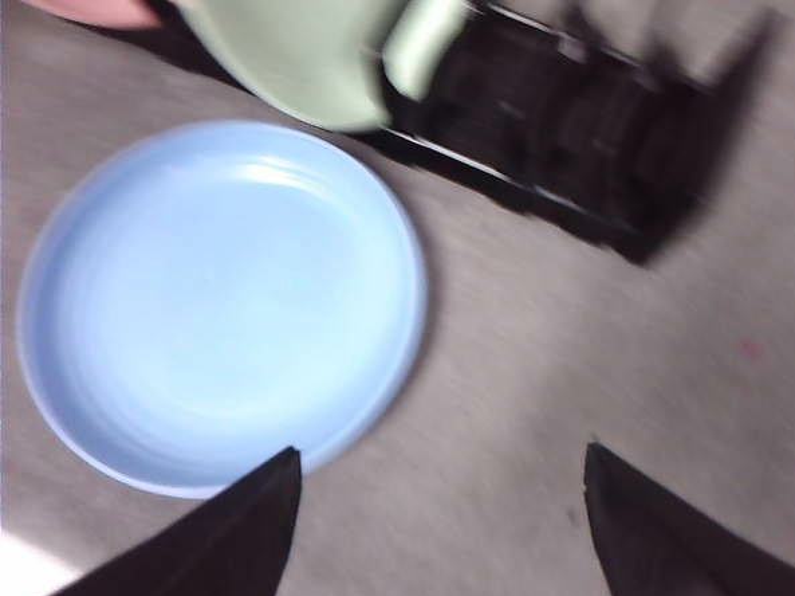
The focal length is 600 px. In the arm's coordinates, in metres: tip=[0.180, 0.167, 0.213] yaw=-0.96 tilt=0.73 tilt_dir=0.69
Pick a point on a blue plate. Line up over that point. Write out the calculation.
Blue plate: pixel (216, 302)
Where the gripper would land: (465, 512)
Offset right in the picture ≈ -0.135 m
Offset up in the picture ≈ 0.108 m
Picture right, in the arm's axes = (cos(yaw), sin(yaw)) = (cos(-0.96), sin(-0.96)) = (0.574, -0.819)
Picture up, in the arm's axes = (-sin(yaw), cos(yaw)) = (0.819, 0.574)
Move = offset right · picture right + offset up · picture up = -0.135 · (0.574, -0.819) + 0.108 · (0.819, 0.574) = (0.011, 0.173) m
Target = tip + move = (0.180, 0.167) + (0.011, 0.173) = (0.191, 0.340) m
Length of the move = √(0.011² + 0.173²) = 0.173 m
Lined up already (within 0.02 m)? 0.173 ≥ 0.02, so no
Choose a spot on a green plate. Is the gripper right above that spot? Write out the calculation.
Green plate: pixel (310, 46)
Where the gripper would land: (465, 512)
Offset right in the picture ≈ -0.078 m
Offset up in the picture ≈ 0.232 m
Picture right, in the arm's axes = (cos(yaw), sin(yaw)) = (cos(-0.96), sin(-0.96)) = (0.574, -0.819)
Picture up, in the arm's axes = (-sin(yaw), cos(yaw)) = (0.819, 0.574)
Move = offset right · picture right + offset up · picture up = -0.078 · (0.574, -0.819) + 0.232 · (0.819, 0.574) = (0.145, 0.197) m
Target = tip + move = (0.180, 0.167) + (0.145, 0.197) = (0.325, 0.364) m
Length of the move = √(0.145² + 0.197²) = 0.245 m
Lined up (within 0.02 m)? 0.245 ≥ 0.02, so no
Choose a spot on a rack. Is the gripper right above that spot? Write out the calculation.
Rack: pixel (577, 128)
Where the gripper would land: (465, 512)
Offset right in the picture ≈ 0.067 m
Offset up in the picture ≈ 0.212 m
Picture right, in the arm's axes = (cos(yaw), sin(yaw)) = (cos(-0.96), sin(-0.96)) = (0.574, -0.819)
Picture up, in the arm's axes = (-sin(yaw), cos(yaw)) = (0.819, 0.574)
Move = offset right · picture right + offset up · picture up = 0.067 · (0.574, -0.819) + 0.212 · (0.819, 0.574) = (0.212, 0.067) m
Target = tip + move = (0.180, 0.167) + (0.212, 0.067) = (0.392, 0.234) m
Length of the move = √(0.212² + 0.067²) = 0.222 m
Lined up (within 0.02 m)? 0.222 ≥ 0.02, so no
